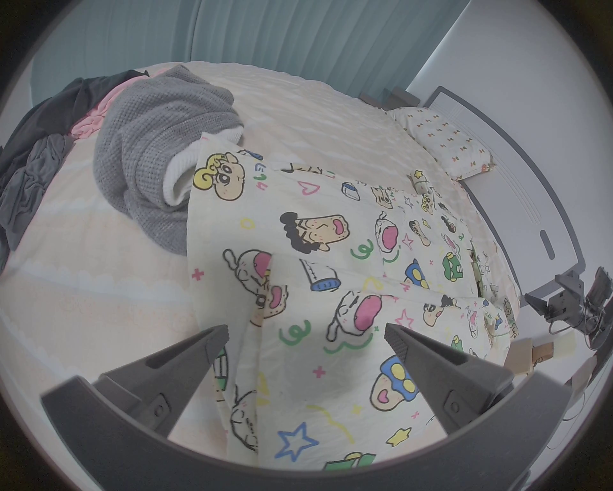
**Work out whether the spot at [434, 296] or the spot at [196, 216] is the more distant one.**
spot at [434, 296]

**Compute the norm of the vector from the spot at [359, 352] to the spot at [356, 137]. I need it in centimetres. Roughly is fine. Just the number.**
42

**Which would the camera see as farther away: the spot at [341, 324] or the spot at [300, 212]?**
spot at [300, 212]

**In terms of distance from the camera, does the spot at [403, 157] exceed the spot at [359, 352]?**
yes

**How far are the spot at [196, 216] and the spot at [403, 157] from each other (centimetres)? Roughly is fine. Just the number.**
55

